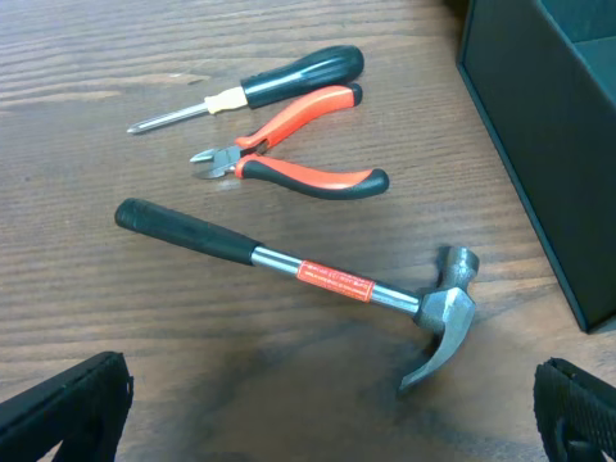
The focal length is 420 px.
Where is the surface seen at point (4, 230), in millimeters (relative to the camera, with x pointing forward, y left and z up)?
(239, 167, 0)

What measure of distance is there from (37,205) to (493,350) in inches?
9.92

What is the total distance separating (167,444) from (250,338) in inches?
2.08

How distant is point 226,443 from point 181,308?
0.211 ft

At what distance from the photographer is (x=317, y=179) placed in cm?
21.5

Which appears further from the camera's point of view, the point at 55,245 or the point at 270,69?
the point at 270,69

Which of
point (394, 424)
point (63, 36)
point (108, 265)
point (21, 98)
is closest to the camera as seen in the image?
point (394, 424)

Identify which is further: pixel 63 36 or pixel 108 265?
pixel 63 36

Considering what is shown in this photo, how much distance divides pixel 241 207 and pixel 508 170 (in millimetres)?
144

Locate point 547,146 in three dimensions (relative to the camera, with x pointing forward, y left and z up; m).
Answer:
(0.183, -0.110, 0.039)

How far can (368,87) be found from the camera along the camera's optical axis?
260 millimetres

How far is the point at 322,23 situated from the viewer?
0.299 metres

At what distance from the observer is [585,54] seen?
0.249 meters

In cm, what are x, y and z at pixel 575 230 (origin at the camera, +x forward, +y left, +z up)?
(17.5, -11.8, 0.0)

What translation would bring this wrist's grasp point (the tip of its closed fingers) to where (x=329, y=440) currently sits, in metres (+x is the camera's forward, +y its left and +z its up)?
(0.069, -0.003, -0.050)

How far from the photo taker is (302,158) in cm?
23.8

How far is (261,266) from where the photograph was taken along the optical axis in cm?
19.9

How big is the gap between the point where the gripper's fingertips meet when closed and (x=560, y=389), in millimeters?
49

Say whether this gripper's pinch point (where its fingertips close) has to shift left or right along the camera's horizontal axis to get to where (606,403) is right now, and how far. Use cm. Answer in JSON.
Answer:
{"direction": "right", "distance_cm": 4.6}

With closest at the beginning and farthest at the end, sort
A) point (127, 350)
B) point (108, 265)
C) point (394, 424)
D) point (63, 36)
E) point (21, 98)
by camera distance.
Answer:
point (394, 424), point (127, 350), point (108, 265), point (21, 98), point (63, 36)

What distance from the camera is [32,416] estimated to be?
0.070 metres

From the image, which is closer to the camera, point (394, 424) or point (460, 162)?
point (394, 424)

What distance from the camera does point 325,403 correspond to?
0.563 feet

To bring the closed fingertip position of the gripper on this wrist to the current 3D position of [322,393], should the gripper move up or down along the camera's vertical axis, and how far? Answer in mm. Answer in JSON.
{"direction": "down", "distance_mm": 34}

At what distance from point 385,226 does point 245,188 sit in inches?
3.15

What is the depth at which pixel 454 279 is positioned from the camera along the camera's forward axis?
0.585ft

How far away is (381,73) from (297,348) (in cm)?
18.1
